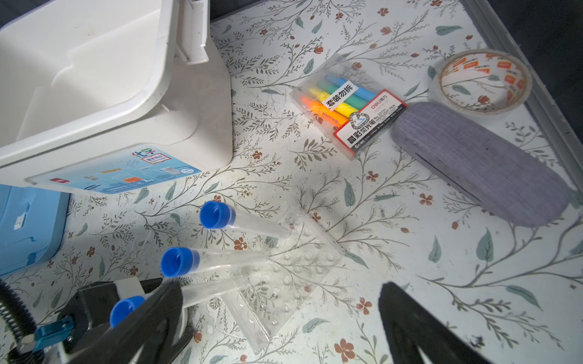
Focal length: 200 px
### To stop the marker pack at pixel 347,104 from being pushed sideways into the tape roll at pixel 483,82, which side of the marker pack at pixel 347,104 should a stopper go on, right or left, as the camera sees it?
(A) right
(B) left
(A) right

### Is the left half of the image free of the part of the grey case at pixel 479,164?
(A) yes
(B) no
(A) yes

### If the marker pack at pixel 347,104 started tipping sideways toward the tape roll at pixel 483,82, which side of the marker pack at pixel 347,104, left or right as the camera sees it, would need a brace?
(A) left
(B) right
(B) right

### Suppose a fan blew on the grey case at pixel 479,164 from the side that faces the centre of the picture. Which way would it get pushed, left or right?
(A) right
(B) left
(A) right

